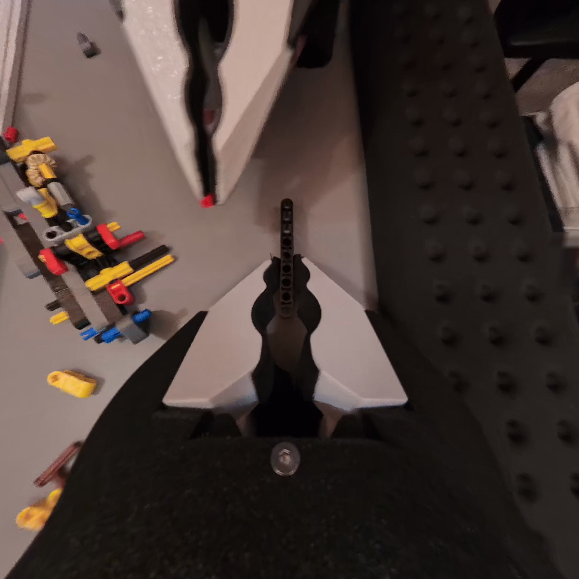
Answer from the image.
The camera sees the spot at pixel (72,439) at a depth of 13 cm.
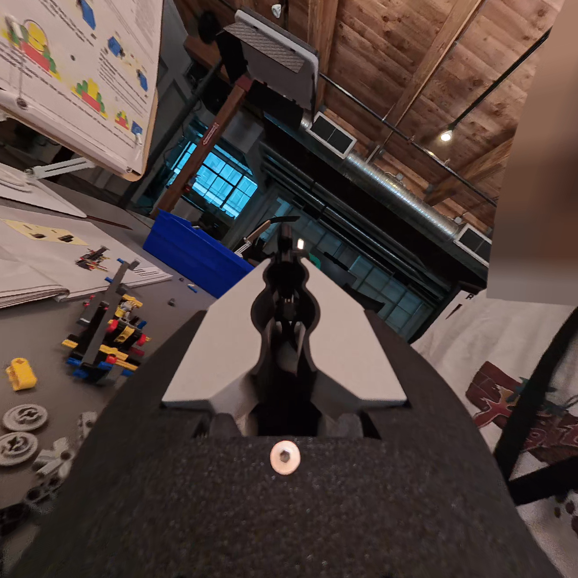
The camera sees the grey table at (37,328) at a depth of 20 cm.
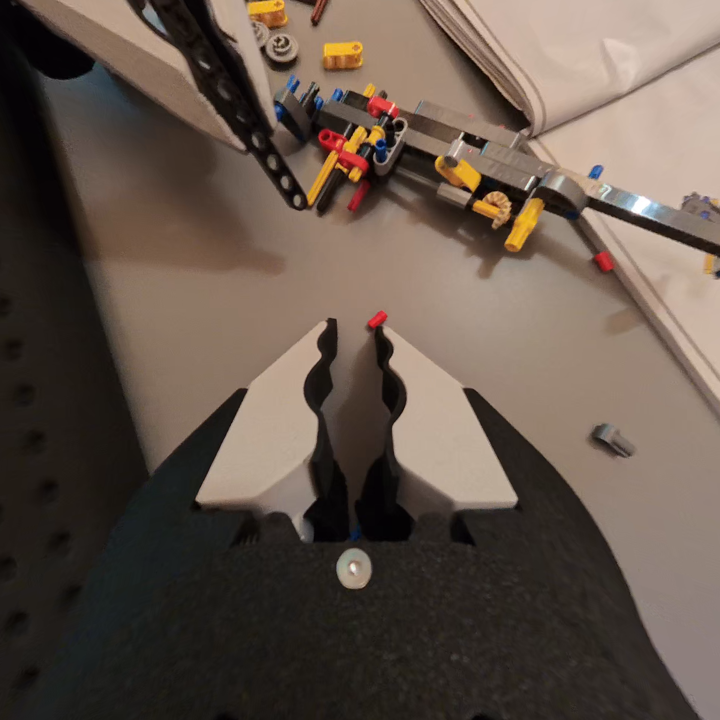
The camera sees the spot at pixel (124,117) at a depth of 18 cm.
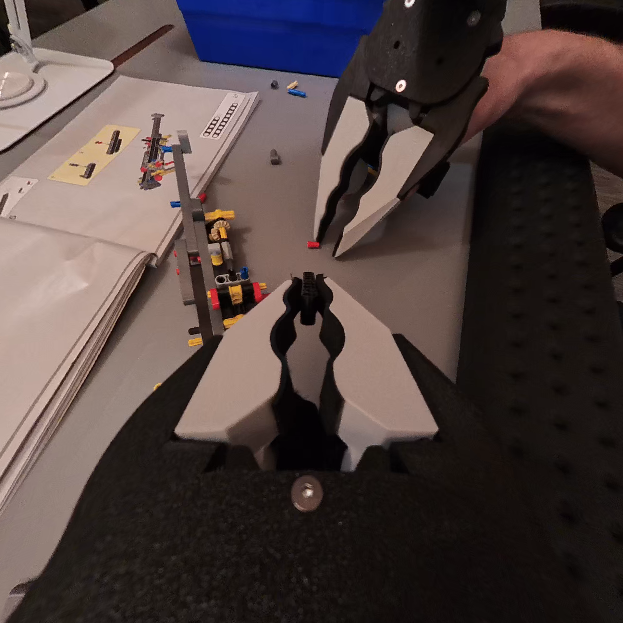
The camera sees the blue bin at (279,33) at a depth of 33 cm.
